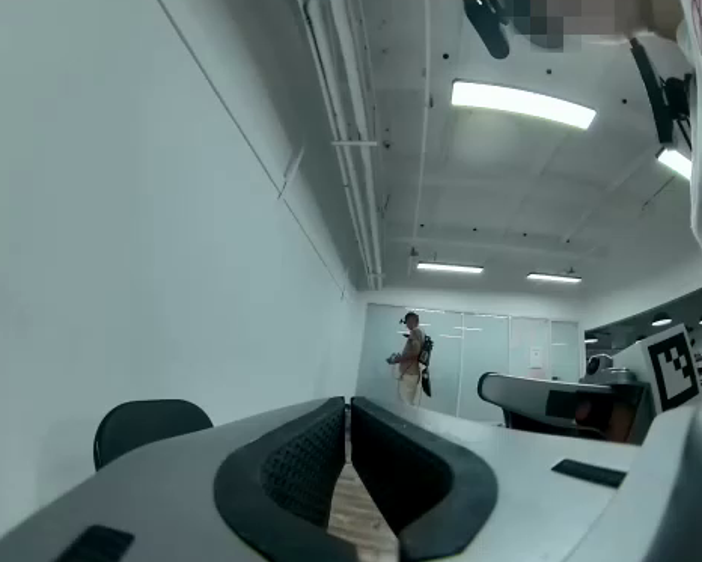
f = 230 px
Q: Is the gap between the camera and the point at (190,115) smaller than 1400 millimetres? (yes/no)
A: yes
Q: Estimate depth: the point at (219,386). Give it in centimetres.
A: Estimated at 106.4 centimetres.
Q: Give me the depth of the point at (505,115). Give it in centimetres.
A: It's about 187.3 centimetres away.
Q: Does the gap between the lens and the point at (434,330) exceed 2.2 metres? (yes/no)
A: yes
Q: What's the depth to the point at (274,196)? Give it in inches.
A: Looks like 58.8 inches.
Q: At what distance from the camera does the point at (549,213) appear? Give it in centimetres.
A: The point at (549,213) sits about 291.8 centimetres away.
